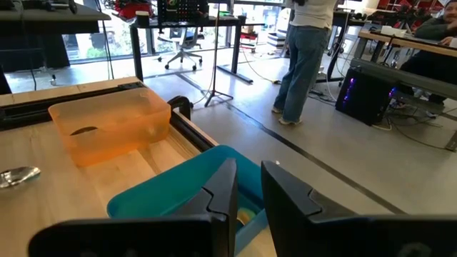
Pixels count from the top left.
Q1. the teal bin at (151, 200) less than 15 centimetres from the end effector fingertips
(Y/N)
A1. N

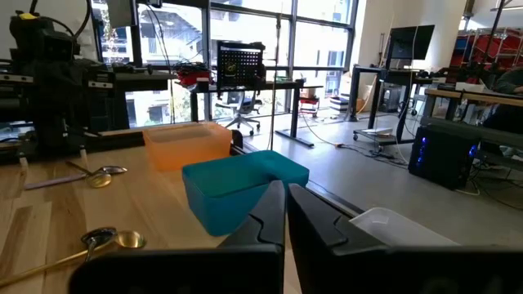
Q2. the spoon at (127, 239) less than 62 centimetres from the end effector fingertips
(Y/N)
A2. Y

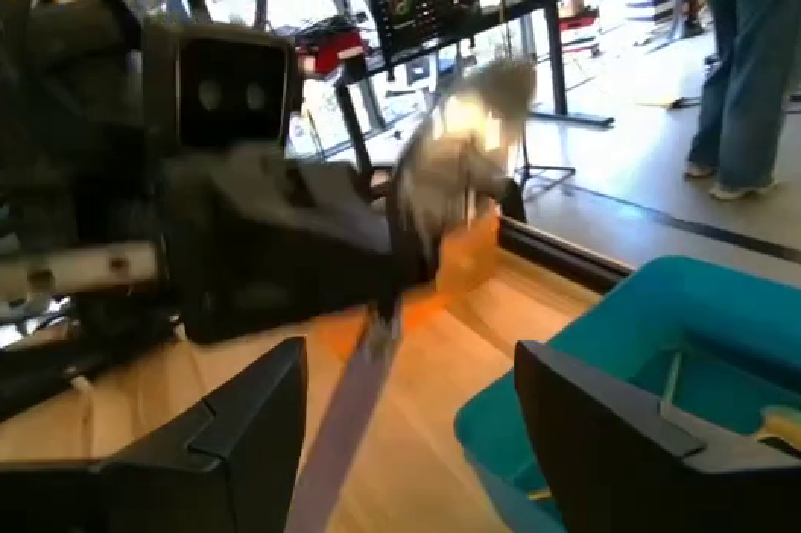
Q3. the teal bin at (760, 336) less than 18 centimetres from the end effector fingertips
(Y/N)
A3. N

